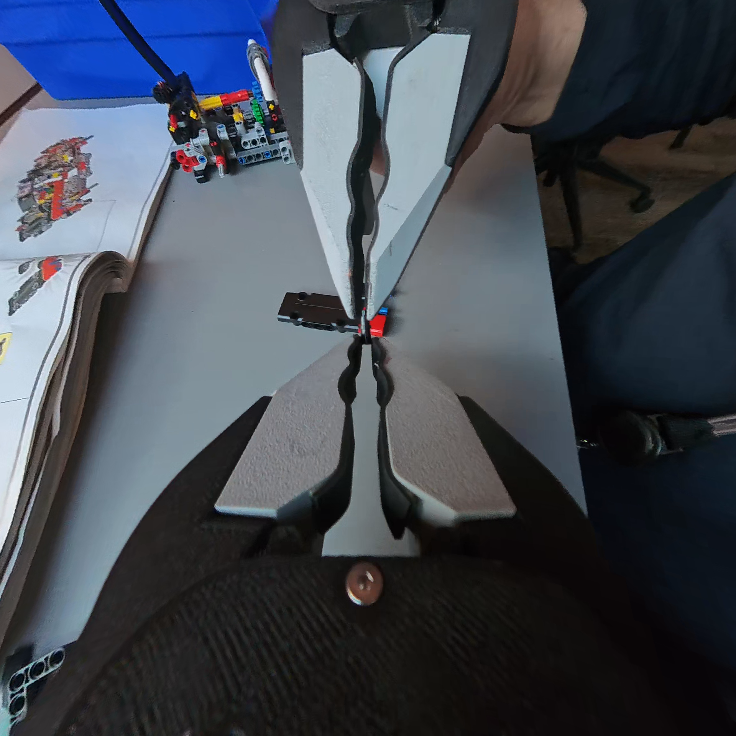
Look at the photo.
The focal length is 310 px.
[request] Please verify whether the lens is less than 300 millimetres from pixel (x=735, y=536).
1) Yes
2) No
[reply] 1
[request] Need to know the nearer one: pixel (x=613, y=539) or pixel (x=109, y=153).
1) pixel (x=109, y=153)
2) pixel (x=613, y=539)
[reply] 2
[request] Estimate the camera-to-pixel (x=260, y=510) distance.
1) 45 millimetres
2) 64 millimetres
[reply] 2
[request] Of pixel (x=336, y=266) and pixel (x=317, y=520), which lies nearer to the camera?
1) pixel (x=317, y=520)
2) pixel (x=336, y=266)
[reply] 1
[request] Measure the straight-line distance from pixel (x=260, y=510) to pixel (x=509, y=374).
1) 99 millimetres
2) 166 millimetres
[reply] 2
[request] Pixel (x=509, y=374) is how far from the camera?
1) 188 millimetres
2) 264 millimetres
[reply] 1
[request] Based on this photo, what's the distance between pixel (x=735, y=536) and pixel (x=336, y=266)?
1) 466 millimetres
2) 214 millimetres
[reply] 2
